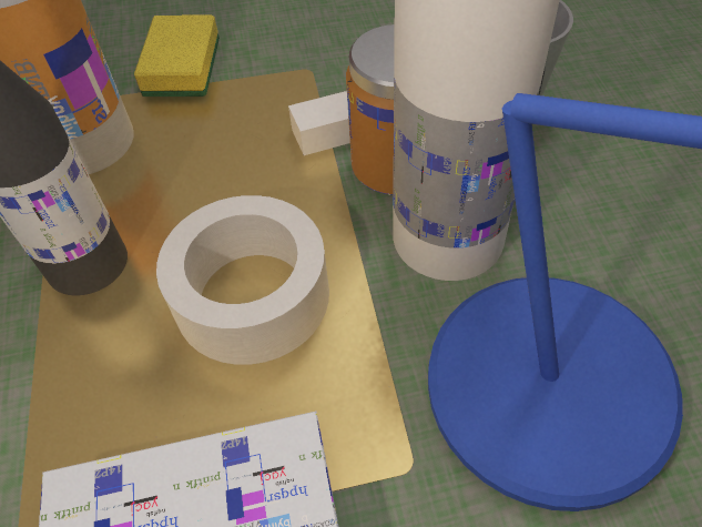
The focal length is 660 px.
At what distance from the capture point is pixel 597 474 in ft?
1.252

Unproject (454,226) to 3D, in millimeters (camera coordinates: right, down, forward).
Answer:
(69, -25, 440)

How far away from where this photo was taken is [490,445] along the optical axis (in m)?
0.396

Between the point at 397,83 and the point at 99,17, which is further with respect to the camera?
the point at 99,17

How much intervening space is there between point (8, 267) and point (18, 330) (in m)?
0.060

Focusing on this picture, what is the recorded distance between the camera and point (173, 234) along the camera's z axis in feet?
1.528

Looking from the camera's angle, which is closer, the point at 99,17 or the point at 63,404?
the point at 63,404

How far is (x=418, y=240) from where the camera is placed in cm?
46.7

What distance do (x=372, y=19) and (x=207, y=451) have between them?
0.492m

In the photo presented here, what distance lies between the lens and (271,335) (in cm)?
43.4

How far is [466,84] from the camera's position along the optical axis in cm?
34.7

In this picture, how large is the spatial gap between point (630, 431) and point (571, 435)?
0.121 feet

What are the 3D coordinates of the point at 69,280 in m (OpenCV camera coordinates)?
(-0.199, 0.012, 0.482)

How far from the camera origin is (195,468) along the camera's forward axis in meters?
0.372

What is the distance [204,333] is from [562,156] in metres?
0.337

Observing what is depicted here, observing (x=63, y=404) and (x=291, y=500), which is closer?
(x=291, y=500)

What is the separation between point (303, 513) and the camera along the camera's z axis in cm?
35.4

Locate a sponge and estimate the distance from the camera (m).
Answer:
[177, 56], 0.622 m
